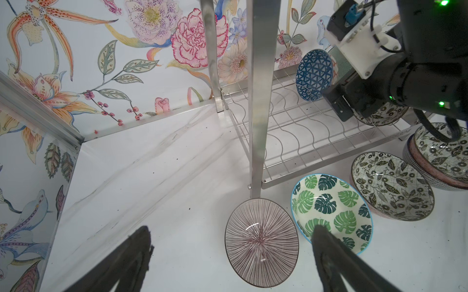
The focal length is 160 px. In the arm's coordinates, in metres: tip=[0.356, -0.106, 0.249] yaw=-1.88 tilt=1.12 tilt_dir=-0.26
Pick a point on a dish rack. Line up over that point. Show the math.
Dish rack: at (295, 137)
Where the gripper would land: (243, 262)
Error right in the picture ~ 0.145 m
Error up in the picture ~ 0.246 m
Picture right, in the arm's axes = (cos(yaw), sin(yaw)) = (cos(-1.88), sin(-1.88)) = (-0.304, -0.953)
Picture up, in the arm's axes = (-sin(yaw), cos(yaw)) = (0.953, -0.304)
Move = error right * picture right + error up * picture up = 0.145 * (-0.304, -0.953) + 0.246 * (0.953, -0.304) = (0.190, -0.213) m
Target = tip + move = (0.356, -0.106) + (0.190, -0.213) = (0.546, -0.319) m
Distance to move = sqrt(0.190**2 + (-0.213)**2) = 0.285 m
Lined up already (within 0.02 m)? 0.285 >= 0.02, so no
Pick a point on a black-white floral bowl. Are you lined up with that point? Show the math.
Black-white floral bowl: at (392, 186)
Where the gripper would land: (243, 262)
Error right in the picture ~ 0.294 m
Error up in the picture ~ 0.110 m
Picture right, in the arm's axes = (cos(yaw), sin(yaw)) = (cos(-1.88), sin(-1.88)) = (-0.304, -0.953)
Picture up, in the arm's axes = (-sin(yaw), cos(yaw)) = (0.953, -0.304)
Move = error right * picture right + error up * picture up = 0.294 * (-0.304, -0.953) + 0.110 * (0.953, -0.304) = (0.015, -0.314) m
Target = tip + move = (0.356, -0.106) + (0.015, -0.314) = (0.371, -0.420) m
Distance to move = sqrt(0.015**2 + (-0.314)**2) = 0.314 m
Lined up (within 0.02 m)? 0.314 >= 0.02, so no
